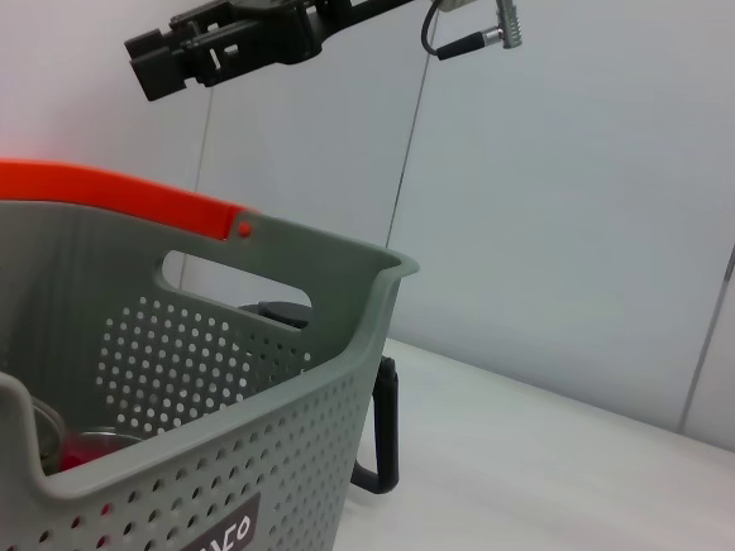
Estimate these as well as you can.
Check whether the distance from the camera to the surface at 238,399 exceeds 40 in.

No

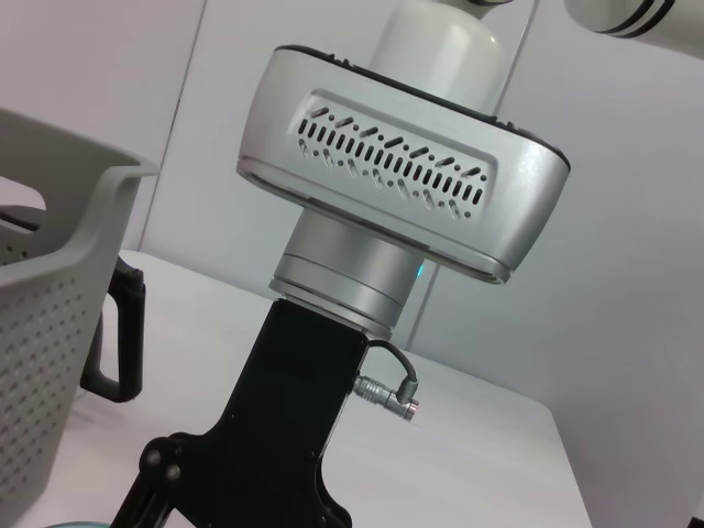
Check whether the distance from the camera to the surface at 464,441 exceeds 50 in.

No

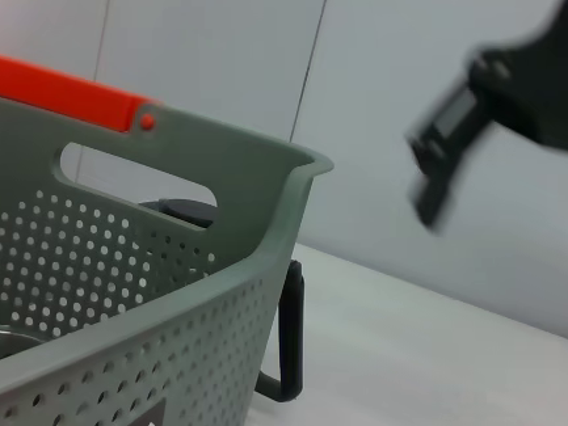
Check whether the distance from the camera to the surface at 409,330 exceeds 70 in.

No

